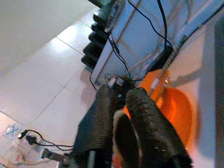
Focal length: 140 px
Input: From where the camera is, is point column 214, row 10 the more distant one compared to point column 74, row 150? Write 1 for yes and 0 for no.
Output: 1
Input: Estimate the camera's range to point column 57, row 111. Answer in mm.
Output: 756
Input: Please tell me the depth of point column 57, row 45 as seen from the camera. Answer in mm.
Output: 945
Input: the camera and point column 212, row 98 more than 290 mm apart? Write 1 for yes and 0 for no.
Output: 0
